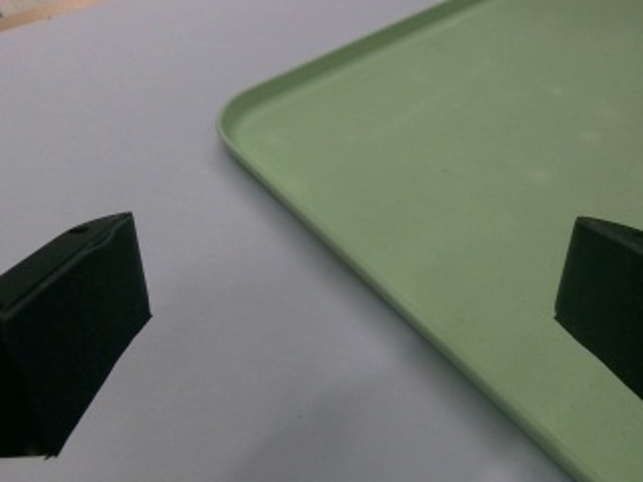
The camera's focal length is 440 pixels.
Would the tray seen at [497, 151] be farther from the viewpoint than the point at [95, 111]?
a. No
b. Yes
a.
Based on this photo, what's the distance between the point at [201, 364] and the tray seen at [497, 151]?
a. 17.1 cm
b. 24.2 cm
a.
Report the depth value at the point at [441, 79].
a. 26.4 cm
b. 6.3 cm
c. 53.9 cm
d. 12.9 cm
a.
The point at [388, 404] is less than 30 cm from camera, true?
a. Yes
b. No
a.
